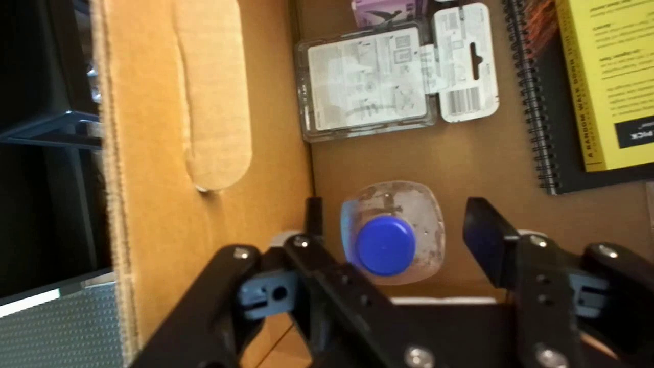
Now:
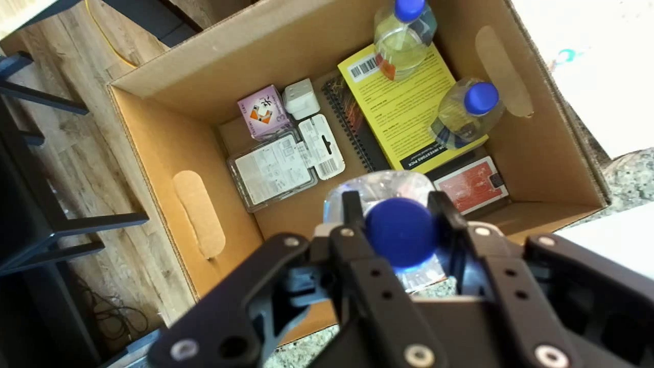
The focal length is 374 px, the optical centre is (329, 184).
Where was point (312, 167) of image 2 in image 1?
[435, 95]
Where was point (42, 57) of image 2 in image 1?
out of view
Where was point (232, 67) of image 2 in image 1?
out of view
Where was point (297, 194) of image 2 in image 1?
[393, 134]
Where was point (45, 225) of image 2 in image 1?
[63, 98]
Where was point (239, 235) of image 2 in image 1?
[280, 167]
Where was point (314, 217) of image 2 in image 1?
[408, 182]
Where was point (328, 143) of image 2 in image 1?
[478, 59]
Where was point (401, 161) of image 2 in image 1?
[618, 126]
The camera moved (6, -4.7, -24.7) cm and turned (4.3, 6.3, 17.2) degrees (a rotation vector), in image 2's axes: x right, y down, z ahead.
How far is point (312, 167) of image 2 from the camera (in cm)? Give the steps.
Same point in image 1: (435, 95)
Lens distortion: small
Corrected for the turn = (435, 95) rotated by (-4.3, -6.3, -17.2) degrees = (365, 105)
Shift in y = 105 - 167 = -62 px
Pixels from centre = 105 - 184 = -79 px
Depth = (focal length * move down - pixels from centre * move ahead) / shift = (374 * (-4.7) - (-79) * (-24.7)) / (-62) = (-1757.8 - 1951.3) / (-62) = -3709.1 / (-62) = 59.8 cm
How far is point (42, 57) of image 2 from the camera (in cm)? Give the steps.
Same point in image 1: out of view, so can't triangulate
Depth by eye ≈ 161.1 cm
